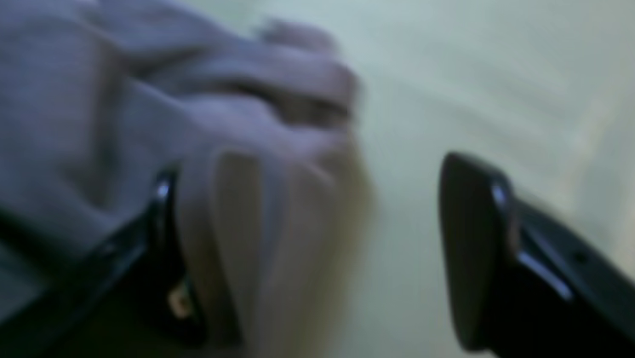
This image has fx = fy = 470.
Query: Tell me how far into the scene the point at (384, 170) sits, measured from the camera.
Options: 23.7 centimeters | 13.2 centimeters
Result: 23.7 centimeters
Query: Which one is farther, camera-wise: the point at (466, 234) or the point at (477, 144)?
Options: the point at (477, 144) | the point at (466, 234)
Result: the point at (477, 144)
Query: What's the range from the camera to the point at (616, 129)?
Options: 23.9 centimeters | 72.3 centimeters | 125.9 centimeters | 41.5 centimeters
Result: 23.9 centimeters
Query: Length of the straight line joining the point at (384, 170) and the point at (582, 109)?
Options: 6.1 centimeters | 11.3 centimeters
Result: 11.3 centimeters
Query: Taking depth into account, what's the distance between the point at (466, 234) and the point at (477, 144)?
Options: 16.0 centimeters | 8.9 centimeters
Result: 16.0 centimeters
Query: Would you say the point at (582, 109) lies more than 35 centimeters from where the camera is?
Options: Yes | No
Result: No
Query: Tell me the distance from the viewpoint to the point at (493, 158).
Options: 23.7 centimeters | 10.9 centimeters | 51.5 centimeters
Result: 23.7 centimeters
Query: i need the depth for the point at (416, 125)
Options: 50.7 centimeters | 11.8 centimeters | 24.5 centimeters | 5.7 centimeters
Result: 24.5 centimeters
